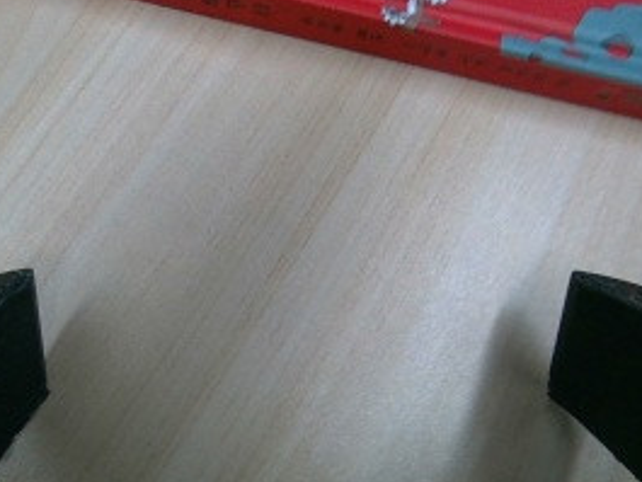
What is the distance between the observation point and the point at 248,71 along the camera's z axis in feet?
0.379

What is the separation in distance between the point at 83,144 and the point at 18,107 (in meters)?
0.018

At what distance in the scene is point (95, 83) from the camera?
0.110 metres

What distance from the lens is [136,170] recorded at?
10.4 cm

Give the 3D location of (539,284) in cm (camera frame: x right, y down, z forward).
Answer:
(4.1, 0.8, 10.7)

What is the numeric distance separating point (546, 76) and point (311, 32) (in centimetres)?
5.0

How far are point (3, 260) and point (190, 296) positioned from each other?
37 millimetres

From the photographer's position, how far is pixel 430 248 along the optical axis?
4.20 inches

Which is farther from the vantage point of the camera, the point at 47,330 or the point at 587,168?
the point at 587,168

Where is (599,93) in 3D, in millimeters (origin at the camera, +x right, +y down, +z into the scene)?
(57, -31, 118)

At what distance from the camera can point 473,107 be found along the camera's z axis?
119 mm

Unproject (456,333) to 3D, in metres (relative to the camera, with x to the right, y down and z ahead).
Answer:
(0.025, 0.017, 0.102)

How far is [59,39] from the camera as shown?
112 millimetres

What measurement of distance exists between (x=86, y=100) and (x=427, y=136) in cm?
7.4

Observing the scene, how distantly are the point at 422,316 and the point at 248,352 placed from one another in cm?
3.3

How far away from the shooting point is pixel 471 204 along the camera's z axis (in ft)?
0.365

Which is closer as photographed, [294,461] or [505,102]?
[294,461]

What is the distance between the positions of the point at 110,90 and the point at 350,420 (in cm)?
8.4

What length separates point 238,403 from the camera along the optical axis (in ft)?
0.301

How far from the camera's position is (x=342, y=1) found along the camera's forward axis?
0.113m

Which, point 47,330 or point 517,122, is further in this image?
point 517,122
